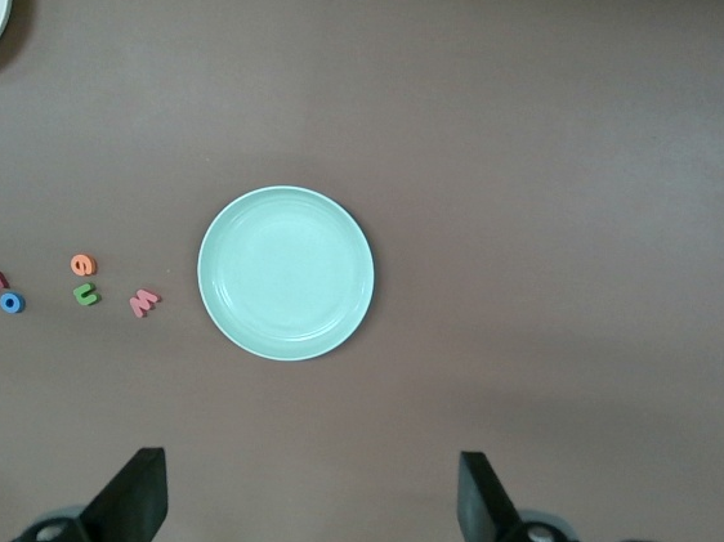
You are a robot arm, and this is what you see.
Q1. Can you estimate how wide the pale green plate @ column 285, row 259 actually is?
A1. 0.197 m

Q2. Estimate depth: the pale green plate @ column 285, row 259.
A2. 0.574 m

